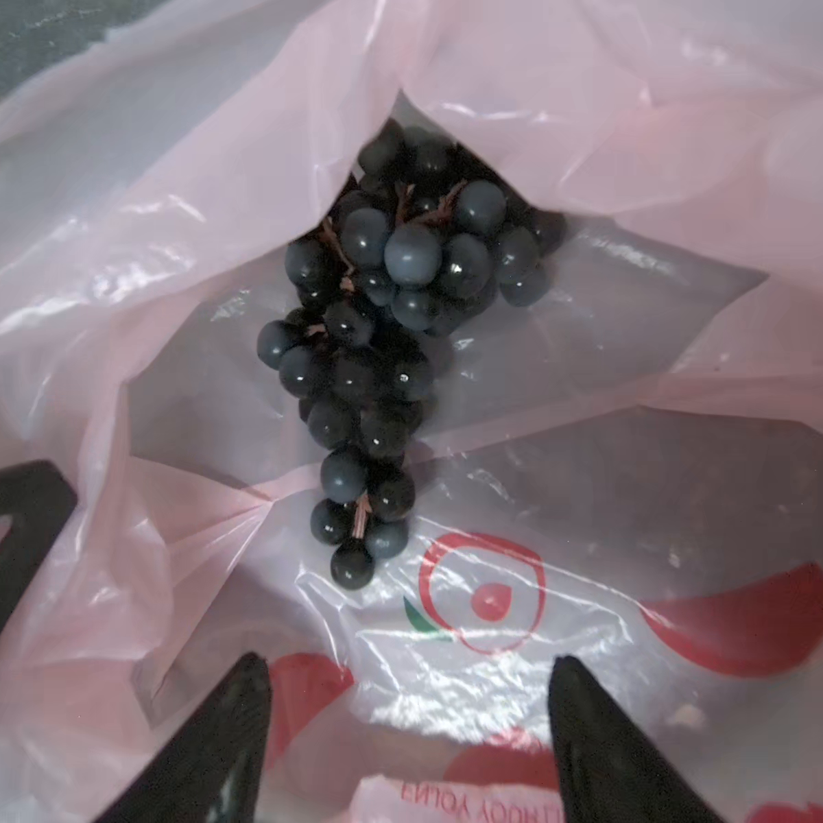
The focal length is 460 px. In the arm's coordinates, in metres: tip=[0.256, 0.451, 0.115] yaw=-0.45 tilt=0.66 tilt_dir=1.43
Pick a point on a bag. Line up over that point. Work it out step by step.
Bag: at (816, 592)
Spot straight below the gripper: (461, 584)
Gap right in the image ≈ 0.121 m
Gap up in the image ≈ 0.002 m
Image right, in the arm's axes = (cos(yaw), sin(yaw)) = (cos(-0.45), sin(-0.45)) = (0.900, -0.435)
Image up, in the arm's axes = (-sin(yaw), cos(yaw)) = (0.435, 0.900)
Move = gap right × image right + gap up × image up = 0.121 × (0.900, -0.435) + 0.002 × (0.435, 0.900) = (0.110, -0.051) m
New position = tip + move = (0.256, 0.451) + (0.110, -0.051) = (0.366, 0.400) m
Distance to move = √(0.110² + (-0.051)²) = 0.121 m
Already lined up (within 0.02 m)? 0.121 ≥ 0.02, so no
